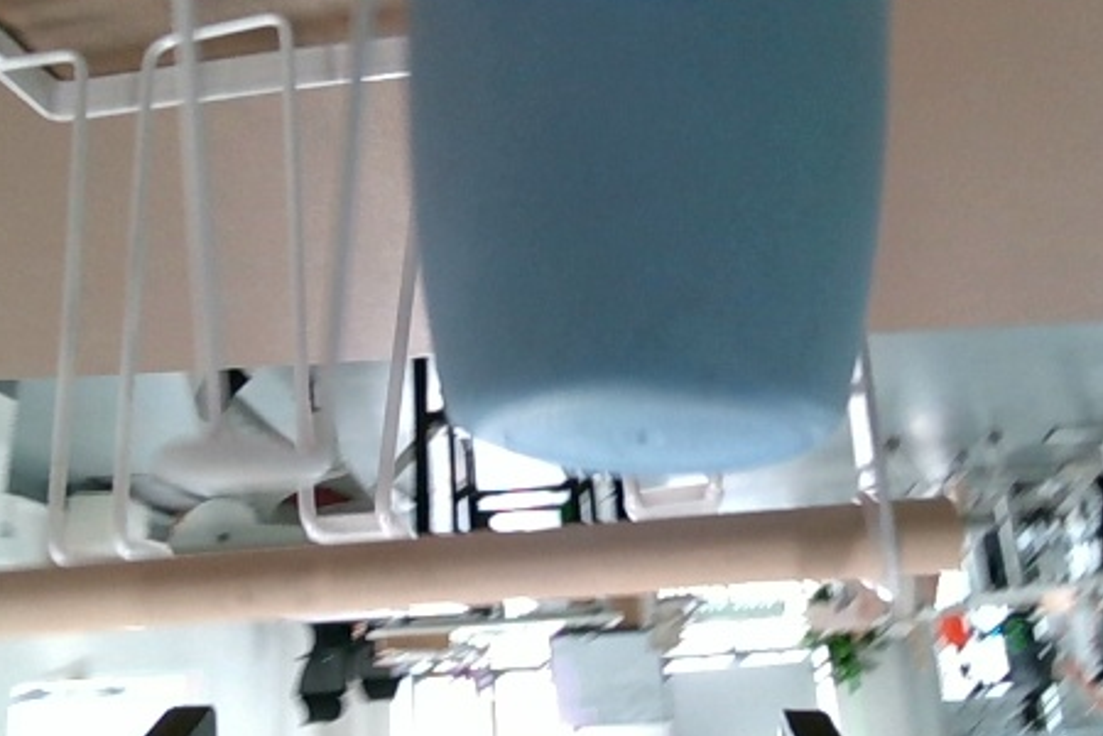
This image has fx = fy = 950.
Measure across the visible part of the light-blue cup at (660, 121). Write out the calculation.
Physical size ≈ 7.2 cm
Edge pixels: (413, 121), (886, 121)
Size in the image = 886 − 413 = 473 px
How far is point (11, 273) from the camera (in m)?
0.426
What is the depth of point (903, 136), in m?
0.364
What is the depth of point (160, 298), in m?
0.458
